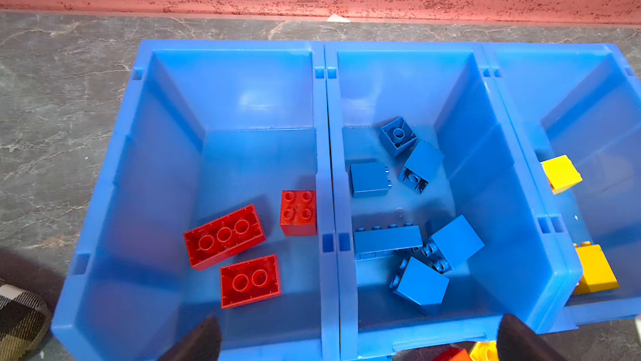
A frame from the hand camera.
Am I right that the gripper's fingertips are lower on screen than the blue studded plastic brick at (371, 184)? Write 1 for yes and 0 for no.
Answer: 1
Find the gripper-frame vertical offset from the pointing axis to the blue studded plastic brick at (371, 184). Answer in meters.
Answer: down by 0.060
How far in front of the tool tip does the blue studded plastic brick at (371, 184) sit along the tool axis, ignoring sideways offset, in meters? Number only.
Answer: 0.199
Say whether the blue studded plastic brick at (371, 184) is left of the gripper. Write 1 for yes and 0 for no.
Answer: 0
